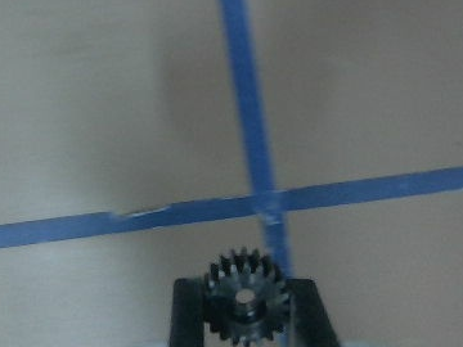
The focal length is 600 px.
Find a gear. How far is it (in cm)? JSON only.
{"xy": [247, 296], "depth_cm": 14.5}
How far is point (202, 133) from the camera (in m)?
0.24
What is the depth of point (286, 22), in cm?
22.8
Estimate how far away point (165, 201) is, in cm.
24.4
